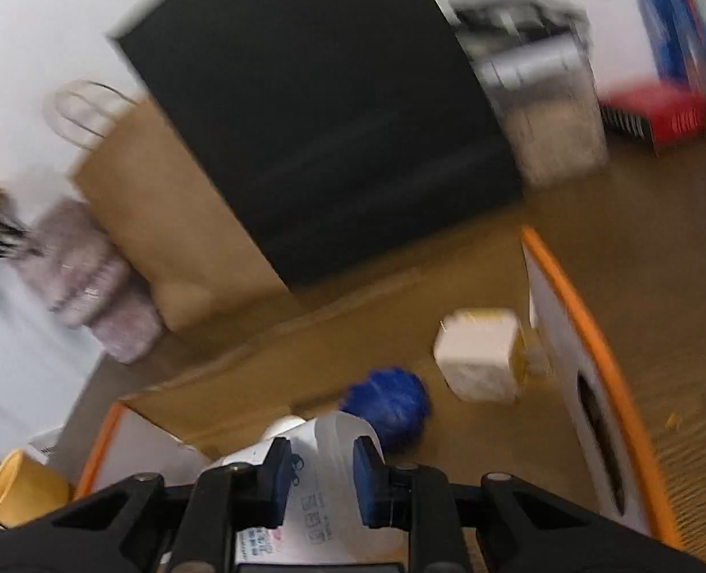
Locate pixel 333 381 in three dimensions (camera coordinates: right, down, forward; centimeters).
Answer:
(-1.3, 6.5, 28.8)

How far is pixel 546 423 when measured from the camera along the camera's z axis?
20.2 cm

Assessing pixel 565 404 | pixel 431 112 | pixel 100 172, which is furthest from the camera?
pixel 100 172

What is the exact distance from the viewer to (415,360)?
0.272 m

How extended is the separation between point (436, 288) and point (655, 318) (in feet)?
0.459

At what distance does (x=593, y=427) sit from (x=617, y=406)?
41 millimetres

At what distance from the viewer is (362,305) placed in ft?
0.827

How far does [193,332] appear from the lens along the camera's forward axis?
19.90 inches

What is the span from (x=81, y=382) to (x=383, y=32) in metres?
0.884

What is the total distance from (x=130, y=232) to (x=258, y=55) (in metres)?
0.294

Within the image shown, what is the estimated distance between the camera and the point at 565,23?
28.4 centimetres

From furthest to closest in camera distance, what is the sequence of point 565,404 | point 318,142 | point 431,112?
point 318,142, point 431,112, point 565,404

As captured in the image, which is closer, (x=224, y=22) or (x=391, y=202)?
(x=224, y=22)

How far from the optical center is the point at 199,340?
1.579 feet

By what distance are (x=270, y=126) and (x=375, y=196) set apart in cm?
11.1

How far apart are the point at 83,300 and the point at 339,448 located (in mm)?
485

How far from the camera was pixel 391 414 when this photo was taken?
234mm

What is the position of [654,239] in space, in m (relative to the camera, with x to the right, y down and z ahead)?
(0.220, -0.043, 0.254)

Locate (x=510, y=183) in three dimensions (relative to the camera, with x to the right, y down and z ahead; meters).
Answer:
(0.140, -0.095, 0.358)

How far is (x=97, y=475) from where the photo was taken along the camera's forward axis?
0.253m

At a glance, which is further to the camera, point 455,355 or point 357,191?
point 357,191

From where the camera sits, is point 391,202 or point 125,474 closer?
point 125,474

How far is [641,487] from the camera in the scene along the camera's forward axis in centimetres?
9.9
